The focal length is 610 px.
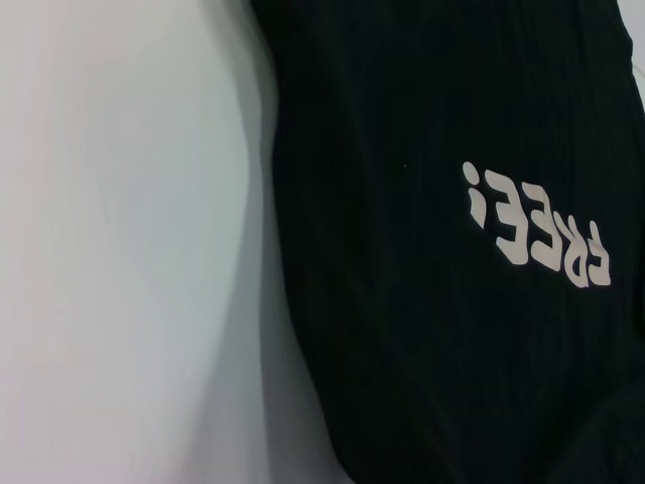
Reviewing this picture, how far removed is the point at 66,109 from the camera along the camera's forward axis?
0.574ft

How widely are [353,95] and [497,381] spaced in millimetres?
147

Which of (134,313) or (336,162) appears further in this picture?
(336,162)

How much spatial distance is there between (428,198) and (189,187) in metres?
0.123

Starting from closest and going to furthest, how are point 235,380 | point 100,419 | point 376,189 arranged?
point 100,419
point 235,380
point 376,189

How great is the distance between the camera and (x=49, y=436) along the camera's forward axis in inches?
5.84

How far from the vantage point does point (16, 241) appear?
156 millimetres

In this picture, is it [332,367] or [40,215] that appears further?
[332,367]

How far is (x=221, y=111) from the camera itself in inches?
8.49

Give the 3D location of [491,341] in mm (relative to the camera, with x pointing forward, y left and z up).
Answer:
(288, -82, -45)

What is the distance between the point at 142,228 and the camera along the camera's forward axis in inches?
7.13

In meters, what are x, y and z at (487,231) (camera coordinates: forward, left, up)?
(0.312, -0.087, 0.007)

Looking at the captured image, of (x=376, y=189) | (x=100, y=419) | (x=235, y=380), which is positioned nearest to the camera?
(x=100, y=419)

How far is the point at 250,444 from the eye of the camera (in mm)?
187

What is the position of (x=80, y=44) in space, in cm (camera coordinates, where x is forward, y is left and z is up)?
(18.4, 7.0, 5.9)

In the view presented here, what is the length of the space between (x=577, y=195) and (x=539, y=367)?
0.149 metres

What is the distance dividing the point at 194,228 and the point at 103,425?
6.4 cm

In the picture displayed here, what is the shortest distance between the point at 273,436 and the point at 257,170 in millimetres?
91

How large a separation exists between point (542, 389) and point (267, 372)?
174 millimetres

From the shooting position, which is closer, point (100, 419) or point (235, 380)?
point (100, 419)

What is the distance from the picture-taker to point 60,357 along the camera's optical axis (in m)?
0.155

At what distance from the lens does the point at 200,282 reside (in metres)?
0.190

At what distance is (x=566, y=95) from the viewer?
0.443 metres
